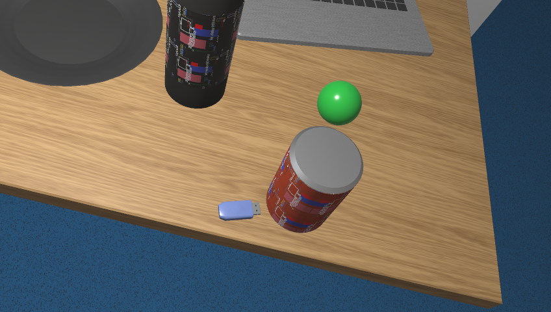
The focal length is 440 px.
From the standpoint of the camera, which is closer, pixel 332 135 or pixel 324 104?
pixel 332 135

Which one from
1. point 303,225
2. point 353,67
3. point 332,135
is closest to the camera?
point 332,135

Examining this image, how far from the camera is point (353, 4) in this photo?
694 millimetres

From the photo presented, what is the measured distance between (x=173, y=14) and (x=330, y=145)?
7.89 inches

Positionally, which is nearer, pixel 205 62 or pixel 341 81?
pixel 205 62

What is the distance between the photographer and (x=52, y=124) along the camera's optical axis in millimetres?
486

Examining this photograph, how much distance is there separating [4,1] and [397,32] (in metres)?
0.544

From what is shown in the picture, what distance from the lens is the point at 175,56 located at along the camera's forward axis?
477 millimetres

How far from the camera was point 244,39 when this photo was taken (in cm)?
61.5

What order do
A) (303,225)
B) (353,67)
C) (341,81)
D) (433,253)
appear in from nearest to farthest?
(303,225) → (433,253) → (341,81) → (353,67)

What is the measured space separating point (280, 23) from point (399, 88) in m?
0.197

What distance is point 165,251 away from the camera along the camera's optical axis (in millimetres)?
1138

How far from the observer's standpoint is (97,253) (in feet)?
3.602

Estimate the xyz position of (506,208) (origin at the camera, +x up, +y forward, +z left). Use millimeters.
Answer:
(-177, 1473, -773)

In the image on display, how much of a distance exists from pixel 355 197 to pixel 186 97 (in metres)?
0.234

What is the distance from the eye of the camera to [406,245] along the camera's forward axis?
514 millimetres

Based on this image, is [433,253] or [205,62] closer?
[205,62]

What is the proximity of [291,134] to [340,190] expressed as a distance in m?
0.168

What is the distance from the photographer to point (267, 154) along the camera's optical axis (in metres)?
0.532

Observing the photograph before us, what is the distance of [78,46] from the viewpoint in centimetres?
54.2

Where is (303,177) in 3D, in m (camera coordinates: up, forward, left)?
(-0.019, 0.400, -0.026)

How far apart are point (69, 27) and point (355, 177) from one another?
0.405m

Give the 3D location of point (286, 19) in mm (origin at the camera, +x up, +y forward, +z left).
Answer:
(198, 642, -17)
